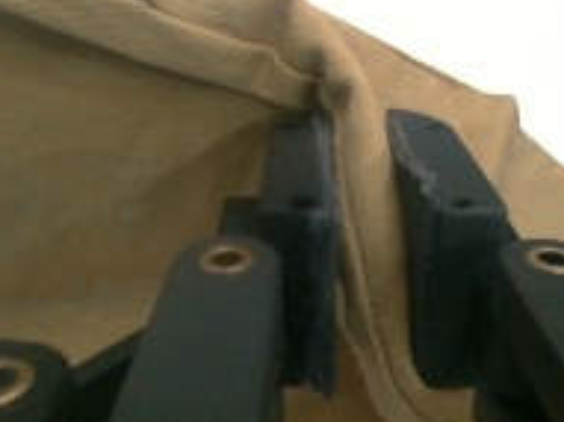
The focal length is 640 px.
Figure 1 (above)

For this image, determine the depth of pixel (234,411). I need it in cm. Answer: approximately 5.7 cm
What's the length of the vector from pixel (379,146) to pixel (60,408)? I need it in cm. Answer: approximately 6.8 cm
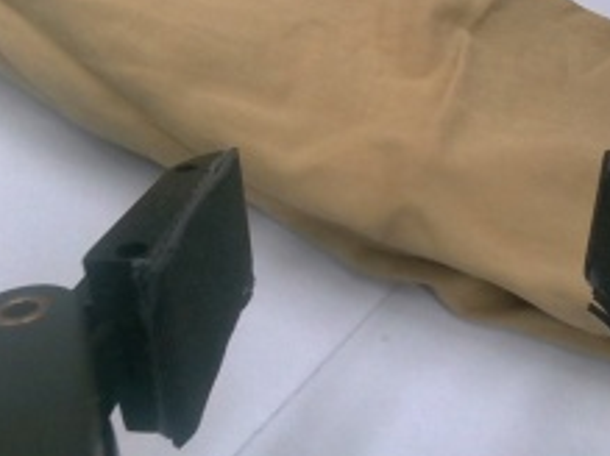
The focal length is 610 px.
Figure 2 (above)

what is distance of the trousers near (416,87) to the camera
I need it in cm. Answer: approximately 21.4 cm
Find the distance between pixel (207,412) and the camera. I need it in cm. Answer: approximately 16.2 cm
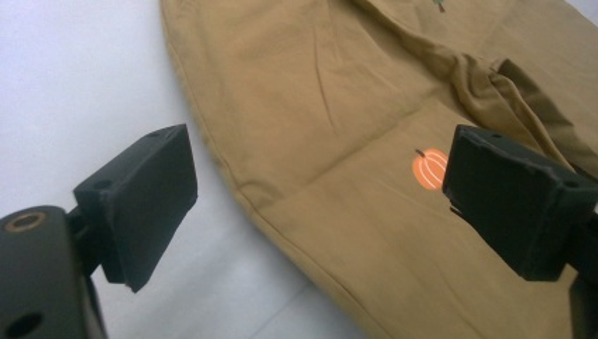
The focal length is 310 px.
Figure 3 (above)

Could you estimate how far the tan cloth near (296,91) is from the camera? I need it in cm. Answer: approximately 19.4 cm
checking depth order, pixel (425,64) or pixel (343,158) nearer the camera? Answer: pixel (343,158)
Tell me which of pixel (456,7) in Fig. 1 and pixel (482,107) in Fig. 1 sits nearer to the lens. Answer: pixel (482,107) in Fig. 1
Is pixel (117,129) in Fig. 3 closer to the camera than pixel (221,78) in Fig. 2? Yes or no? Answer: yes
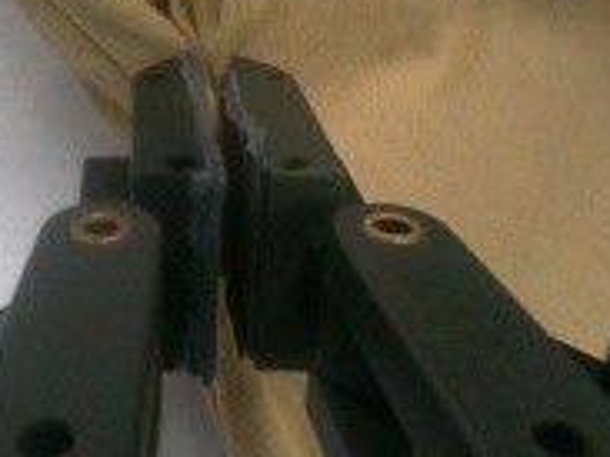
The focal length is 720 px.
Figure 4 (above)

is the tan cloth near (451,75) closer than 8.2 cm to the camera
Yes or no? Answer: no
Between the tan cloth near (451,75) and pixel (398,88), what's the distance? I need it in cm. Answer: approximately 1.8 cm
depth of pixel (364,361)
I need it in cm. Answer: approximately 7.5 cm
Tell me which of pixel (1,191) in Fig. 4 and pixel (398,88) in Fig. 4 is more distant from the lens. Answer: pixel (398,88) in Fig. 4
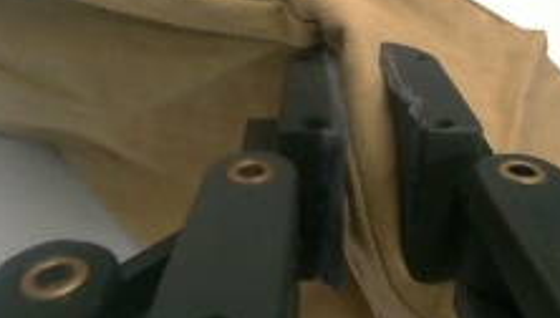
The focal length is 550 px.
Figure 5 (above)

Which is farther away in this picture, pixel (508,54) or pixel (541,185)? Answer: pixel (508,54)
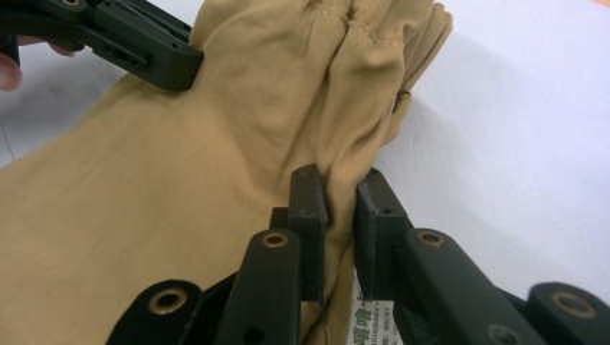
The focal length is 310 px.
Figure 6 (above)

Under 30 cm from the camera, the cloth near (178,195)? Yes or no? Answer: yes
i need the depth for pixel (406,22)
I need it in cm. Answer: approximately 8.9 cm
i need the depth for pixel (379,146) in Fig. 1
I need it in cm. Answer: approximately 11.0 cm
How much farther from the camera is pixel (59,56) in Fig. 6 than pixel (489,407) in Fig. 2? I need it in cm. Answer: 4.8 cm
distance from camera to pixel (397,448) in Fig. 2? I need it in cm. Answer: approximately 15.9 cm
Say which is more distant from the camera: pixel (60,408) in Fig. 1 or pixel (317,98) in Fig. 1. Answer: pixel (317,98) in Fig. 1
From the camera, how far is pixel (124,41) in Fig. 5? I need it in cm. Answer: approximately 14.3 cm
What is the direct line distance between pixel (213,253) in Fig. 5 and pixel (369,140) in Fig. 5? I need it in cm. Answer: approximately 4.6 cm
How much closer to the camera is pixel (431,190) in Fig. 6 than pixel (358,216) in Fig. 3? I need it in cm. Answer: 2.3 cm
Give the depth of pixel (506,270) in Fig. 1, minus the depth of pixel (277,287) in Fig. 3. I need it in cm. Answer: -6.5 cm
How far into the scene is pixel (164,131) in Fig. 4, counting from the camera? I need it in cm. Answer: approximately 8.7 cm
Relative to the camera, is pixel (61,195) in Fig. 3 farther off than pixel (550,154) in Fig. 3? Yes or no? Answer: no
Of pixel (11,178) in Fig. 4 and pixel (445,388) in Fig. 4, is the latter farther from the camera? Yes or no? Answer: no
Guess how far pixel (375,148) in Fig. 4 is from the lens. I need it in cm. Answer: approximately 15.6 cm
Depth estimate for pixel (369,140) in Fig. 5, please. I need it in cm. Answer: approximately 10.1 cm
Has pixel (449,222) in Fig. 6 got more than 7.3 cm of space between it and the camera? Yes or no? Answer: yes
